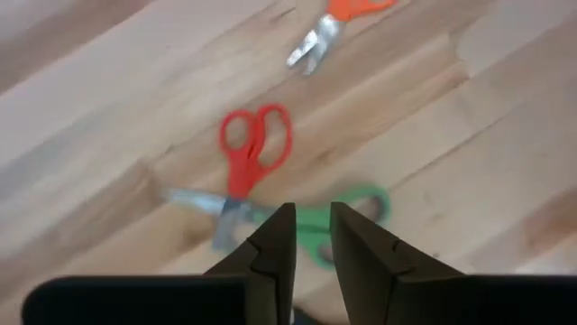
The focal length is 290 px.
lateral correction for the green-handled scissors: left
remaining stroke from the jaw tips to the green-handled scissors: 11.6 centimeters
